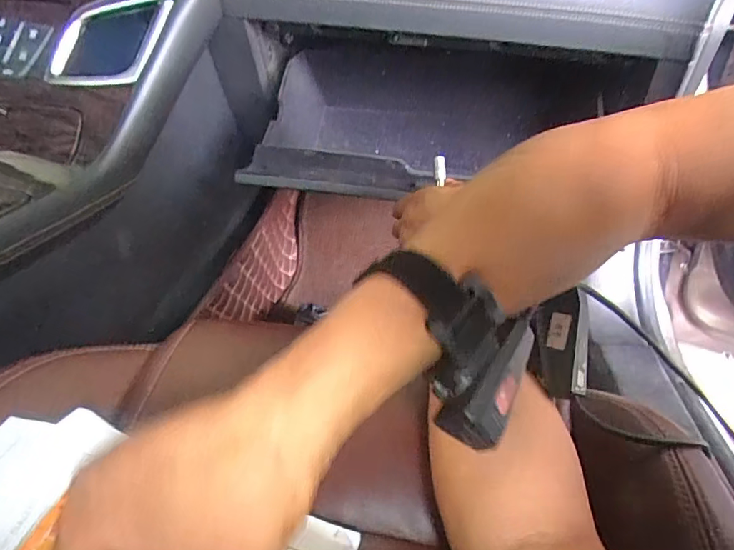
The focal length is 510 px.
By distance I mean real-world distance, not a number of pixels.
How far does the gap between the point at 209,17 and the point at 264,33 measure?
0.06m

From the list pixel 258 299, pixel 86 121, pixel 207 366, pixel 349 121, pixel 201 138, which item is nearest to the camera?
pixel 207 366

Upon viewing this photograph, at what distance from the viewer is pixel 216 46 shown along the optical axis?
578 millimetres

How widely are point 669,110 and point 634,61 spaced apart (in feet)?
0.85

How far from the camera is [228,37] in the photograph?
57.1 cm

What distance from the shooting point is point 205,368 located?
439mm

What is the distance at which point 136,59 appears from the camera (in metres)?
0.51

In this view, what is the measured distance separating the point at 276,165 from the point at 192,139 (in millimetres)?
143

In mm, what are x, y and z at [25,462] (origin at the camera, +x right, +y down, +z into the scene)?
(-190, 105, 295)

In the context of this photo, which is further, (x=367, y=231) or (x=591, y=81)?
(x=367, y=231)

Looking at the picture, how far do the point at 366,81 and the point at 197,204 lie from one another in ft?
0.89

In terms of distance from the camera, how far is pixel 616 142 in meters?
0.27

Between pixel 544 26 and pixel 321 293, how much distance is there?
2.111 feet

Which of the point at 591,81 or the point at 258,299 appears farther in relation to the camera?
the point at 258,299

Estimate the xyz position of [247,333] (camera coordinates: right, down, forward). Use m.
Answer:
(-0.100, 0.049, 0.434)

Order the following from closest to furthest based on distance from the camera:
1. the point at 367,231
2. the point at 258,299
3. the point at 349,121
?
the point at 349,121
the point at 258,299
the point at 367,231

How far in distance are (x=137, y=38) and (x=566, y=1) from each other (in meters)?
0.41

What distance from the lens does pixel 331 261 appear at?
104.9 cm

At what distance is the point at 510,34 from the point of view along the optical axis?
0.50 meters

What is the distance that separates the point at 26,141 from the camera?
48.6 cm

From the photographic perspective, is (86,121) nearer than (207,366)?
No

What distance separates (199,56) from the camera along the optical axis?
1.888 feet

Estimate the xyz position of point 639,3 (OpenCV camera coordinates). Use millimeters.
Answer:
(247, -246, 454)
